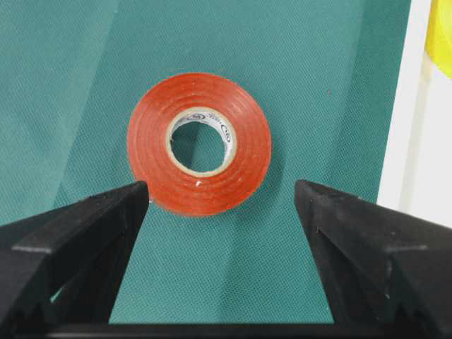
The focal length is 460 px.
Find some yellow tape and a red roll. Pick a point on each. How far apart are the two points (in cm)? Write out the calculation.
Yellow tape: at (438, 45), depth ≈ 27.6 cm
Red roll: at (209, 99), depth ≈ 23.7 cm
Offset across the image ≈ 14.2 cm
Depth offset = 27.6 − 23.7 = 3.9 cm
Total distance = √(offset across the image² + depth offset²) = √(14.2² + 3.9²) = 14.7 cm
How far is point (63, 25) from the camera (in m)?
0.25
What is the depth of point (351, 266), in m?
0.13
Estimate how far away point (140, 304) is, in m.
0.23
